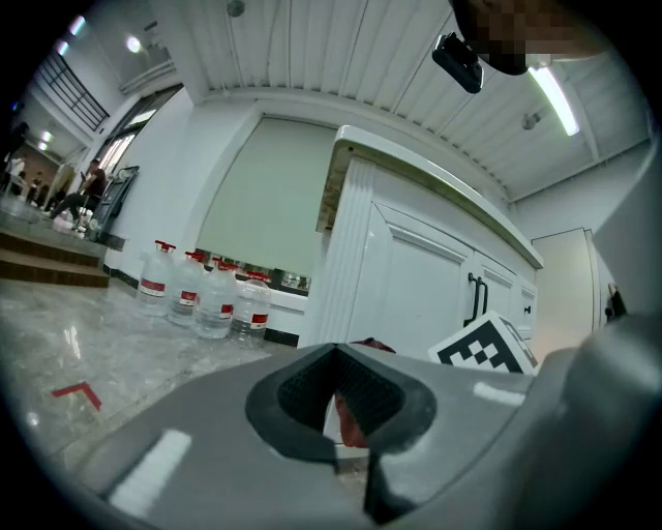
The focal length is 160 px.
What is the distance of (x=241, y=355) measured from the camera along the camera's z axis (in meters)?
0.774

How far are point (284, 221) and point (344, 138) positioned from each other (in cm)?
137.3

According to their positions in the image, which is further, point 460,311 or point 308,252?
point 308,252

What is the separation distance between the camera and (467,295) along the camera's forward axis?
28.1cm

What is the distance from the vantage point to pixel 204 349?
68.2 cm

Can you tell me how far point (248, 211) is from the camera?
1.444m

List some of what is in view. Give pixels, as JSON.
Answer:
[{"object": "cloth", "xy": [352, 424]}]

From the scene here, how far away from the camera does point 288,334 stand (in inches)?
42.77

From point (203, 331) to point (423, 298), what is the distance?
1180 millimetres

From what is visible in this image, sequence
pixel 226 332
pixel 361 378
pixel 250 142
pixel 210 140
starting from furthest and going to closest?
pixel 250 142 > pixel 210 140 > pixel 226 332 > pixel 361 378

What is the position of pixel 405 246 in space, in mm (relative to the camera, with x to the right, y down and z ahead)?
(133, -34, 265)

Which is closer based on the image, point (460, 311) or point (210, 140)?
point (460, 311)

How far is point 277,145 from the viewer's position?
157.4 cm

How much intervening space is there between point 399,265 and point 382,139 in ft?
0.822

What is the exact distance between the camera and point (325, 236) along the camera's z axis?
659mm

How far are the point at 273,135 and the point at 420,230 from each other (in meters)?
2.275

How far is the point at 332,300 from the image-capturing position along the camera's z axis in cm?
22.2

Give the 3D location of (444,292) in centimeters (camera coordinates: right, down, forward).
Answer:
(22.4, 5.4, 27.1)
